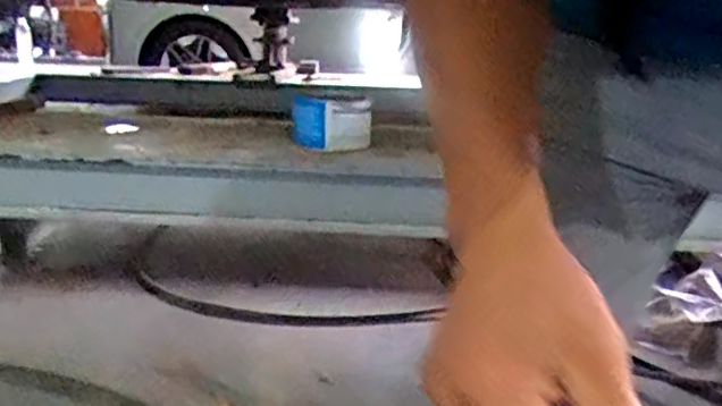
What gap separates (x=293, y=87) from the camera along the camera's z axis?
254.9 cm

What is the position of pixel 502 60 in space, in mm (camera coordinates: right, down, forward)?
(95, -96, 440)

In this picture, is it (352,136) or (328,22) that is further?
(328,22)

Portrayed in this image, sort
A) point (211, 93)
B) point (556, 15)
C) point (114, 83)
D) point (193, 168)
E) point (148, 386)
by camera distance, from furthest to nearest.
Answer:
point (114, 83) > point (211, 93) > point (148, 386) > point (193, 168) > point (556, 15)

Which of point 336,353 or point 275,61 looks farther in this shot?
point 275,61

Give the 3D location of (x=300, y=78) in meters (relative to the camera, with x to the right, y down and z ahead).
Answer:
(-0.241, -0.492, 2.587)

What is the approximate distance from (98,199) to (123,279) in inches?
33.97

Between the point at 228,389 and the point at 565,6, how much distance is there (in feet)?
3.884

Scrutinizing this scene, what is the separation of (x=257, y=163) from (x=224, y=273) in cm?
92.5

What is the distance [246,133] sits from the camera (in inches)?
56.03

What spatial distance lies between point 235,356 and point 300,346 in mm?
162

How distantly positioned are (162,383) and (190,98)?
3.734ft

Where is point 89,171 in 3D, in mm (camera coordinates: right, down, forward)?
(-472, -54, 1133)

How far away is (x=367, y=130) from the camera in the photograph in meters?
1.235

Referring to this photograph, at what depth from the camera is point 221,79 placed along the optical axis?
2452 mm

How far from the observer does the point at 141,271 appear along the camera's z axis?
6.409 ft

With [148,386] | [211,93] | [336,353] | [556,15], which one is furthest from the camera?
[211,93]

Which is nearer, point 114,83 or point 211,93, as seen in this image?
point 211,93

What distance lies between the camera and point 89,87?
8.467 ft

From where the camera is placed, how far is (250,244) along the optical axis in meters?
2.007

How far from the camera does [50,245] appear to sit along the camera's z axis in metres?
2.313

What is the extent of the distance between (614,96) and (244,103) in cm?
201.9

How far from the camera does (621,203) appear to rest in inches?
18.36
